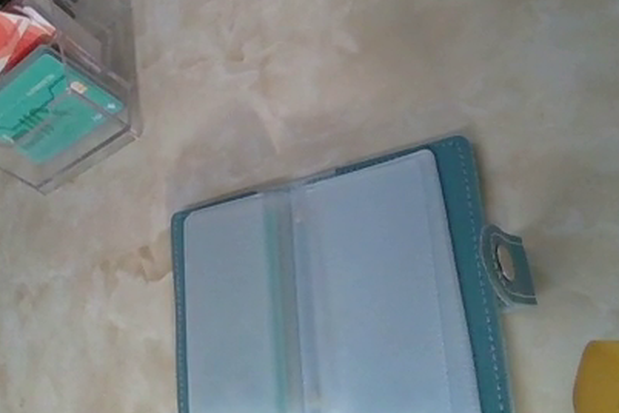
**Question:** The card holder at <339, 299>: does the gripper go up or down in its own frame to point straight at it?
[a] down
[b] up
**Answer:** [a]

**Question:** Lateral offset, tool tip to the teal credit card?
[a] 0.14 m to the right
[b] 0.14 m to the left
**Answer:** [b]

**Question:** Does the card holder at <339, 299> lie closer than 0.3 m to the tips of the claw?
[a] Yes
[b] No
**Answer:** [a]

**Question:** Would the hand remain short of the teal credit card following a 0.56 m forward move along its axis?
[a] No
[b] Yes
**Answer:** [a]

